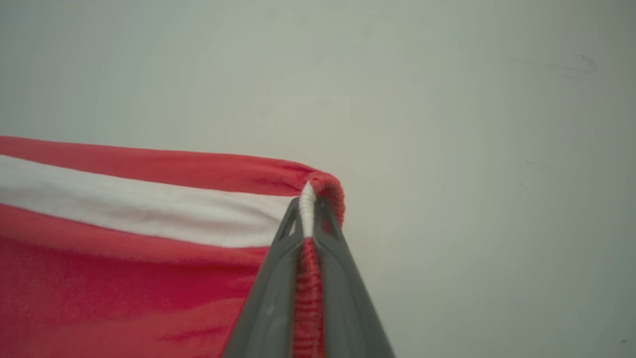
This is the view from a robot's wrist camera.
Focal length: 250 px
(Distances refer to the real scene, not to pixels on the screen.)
How far is the spot at pixel (551,132) located from the spot at pixel (291,37)? 0.364 m
Is the spot at pixel (291,37) nearer to the point the photo was taken from than the spot at pixel (551,132)? no
distance camera the spot at pixel (276,69) 0.349 m
